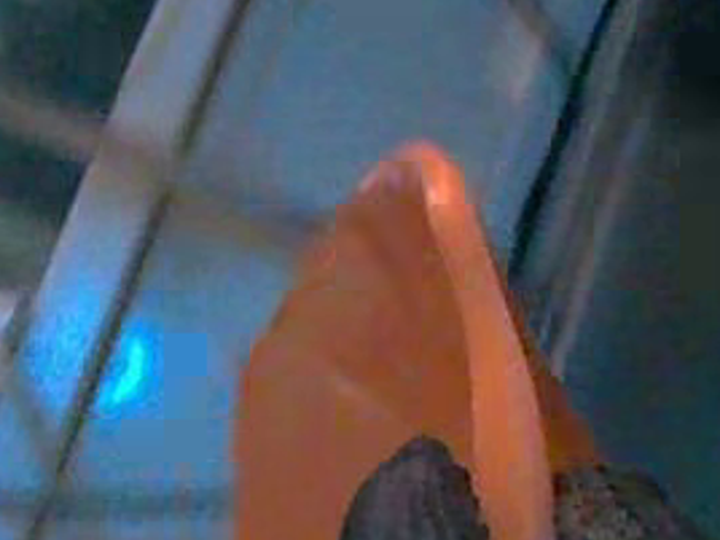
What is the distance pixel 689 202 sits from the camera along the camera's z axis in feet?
1.70

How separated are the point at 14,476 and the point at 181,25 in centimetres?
24.4

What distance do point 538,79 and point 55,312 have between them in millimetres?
297

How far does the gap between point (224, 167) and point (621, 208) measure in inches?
8.32

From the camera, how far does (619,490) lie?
8.0cm

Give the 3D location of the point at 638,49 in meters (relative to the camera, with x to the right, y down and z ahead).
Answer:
(0.143, -0.112, 0.567)

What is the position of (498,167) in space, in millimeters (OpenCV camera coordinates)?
(78, -56, 620)

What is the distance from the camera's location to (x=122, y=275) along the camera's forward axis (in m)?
0.57

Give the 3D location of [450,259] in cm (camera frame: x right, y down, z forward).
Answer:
(0.9, -0.1, 11.5)

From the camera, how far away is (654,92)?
1.749ft

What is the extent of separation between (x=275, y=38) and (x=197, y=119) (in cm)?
6.9

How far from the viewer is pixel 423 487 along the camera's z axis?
0.277ft

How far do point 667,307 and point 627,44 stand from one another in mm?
157

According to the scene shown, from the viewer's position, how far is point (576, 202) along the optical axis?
0.56m

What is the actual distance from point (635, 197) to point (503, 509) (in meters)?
0.46

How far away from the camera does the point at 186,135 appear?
0.58 m

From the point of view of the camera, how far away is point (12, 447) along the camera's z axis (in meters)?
0.52

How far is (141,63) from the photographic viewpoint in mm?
575
